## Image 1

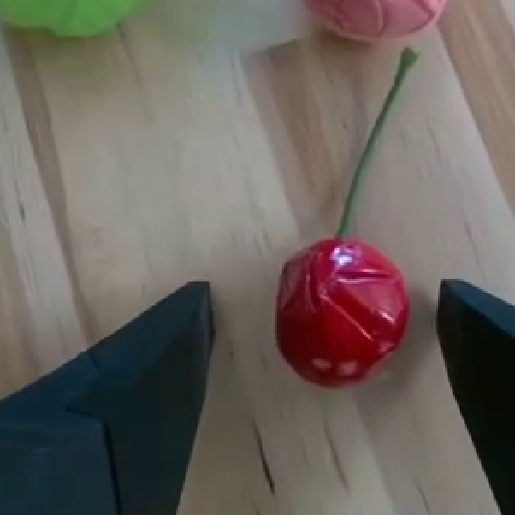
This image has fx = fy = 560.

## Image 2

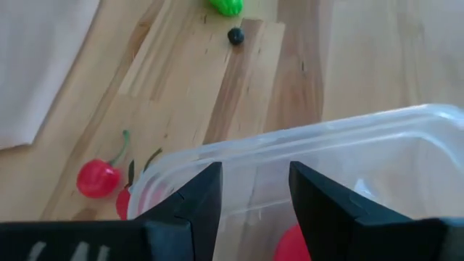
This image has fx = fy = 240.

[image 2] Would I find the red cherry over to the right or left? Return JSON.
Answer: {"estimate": "left"}
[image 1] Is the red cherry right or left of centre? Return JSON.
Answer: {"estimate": "right"}
